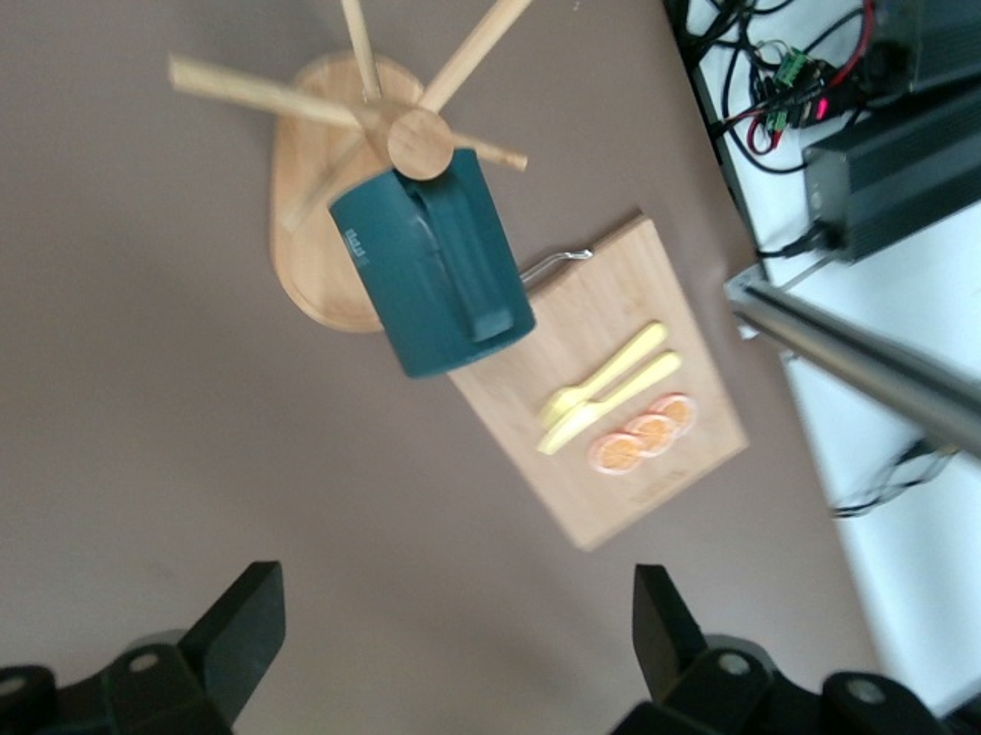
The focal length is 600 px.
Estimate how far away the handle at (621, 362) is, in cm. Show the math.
Real size ~ 10.5 cm
Edges: (586, 394), (663, 325)
Size in the image = sqrt((663 - 586)**2 + (394 - 325)**2) = 103 px
Distance = focal length * real size / size in the image = 600 * 10.5 / 103 = 61.2 cm
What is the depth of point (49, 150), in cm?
41.9
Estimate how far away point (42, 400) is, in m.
0.493
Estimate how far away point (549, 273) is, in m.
0.559
